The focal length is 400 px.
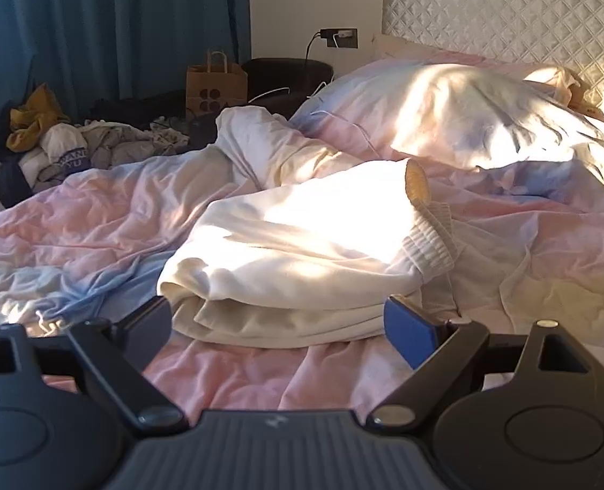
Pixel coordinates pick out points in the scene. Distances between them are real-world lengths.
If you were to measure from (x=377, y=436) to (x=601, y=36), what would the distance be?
126.8 centimetres

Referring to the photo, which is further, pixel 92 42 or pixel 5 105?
pixel 92 42

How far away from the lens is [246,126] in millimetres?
906

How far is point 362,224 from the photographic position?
1.544ft

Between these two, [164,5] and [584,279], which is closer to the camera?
[584,279]

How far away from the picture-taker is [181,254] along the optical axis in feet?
1.58

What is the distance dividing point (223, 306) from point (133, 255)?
0.23 m

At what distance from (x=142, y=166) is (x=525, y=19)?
115.0 cm

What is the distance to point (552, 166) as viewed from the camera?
0.62 metres

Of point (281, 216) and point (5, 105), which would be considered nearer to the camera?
point (281, 216)

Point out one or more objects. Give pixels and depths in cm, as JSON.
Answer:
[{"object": "paper bag", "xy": [216, 89], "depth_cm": 173.5}, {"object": "pillow", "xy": [476, 121], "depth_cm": 68.7}, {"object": "quilted headboard", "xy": [540, 30], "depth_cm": 90.5}]

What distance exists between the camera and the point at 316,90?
1.69m

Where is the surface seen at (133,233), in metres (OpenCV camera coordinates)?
(-0.287, -0.017, 0.640)

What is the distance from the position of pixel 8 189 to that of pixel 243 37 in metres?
1.54

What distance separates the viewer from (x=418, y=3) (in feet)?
3.80

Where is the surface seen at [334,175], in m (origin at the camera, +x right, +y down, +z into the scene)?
(0.045, -0.095, 0.549)

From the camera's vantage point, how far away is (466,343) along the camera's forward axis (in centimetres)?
8.4

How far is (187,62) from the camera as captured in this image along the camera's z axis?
73.59 inches
